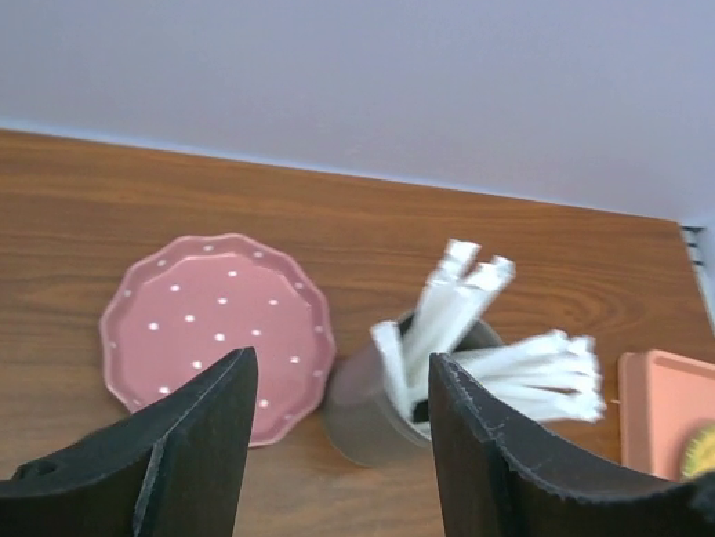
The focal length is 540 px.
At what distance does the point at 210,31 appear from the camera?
16.82 inches

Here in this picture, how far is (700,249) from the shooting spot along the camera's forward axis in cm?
81.6

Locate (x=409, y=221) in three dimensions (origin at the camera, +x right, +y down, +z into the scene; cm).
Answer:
(5.9, -5.3, 61.3)

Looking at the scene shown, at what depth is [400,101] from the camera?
1.693ft

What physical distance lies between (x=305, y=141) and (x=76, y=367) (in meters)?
0.301

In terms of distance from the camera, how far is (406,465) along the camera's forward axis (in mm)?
500

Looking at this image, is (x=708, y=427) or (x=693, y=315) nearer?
(x=708, y=427)

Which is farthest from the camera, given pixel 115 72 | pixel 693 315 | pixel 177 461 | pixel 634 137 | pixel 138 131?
pixel 693 315

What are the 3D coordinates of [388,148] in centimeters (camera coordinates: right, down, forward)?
(3.4, -12.9, 58.1)

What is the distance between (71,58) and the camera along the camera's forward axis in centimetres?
44.1

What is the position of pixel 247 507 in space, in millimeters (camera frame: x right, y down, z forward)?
(-90, 197, 441)

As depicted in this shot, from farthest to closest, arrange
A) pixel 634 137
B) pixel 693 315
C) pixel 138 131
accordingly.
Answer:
pixel 693 315, pixel 634 137, pixel 138 131

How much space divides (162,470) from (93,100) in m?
0.488

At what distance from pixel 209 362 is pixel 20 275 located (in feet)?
0.564

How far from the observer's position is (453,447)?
10.6 centimetres

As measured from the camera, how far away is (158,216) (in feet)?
1.686

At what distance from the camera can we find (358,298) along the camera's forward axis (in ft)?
1.812

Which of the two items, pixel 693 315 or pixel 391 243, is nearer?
pixel 391 243

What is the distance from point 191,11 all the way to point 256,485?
380mm

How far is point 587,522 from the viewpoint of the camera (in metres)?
0.046

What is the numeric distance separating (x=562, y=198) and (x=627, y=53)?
0.248 meters

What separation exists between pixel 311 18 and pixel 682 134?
0.439 m
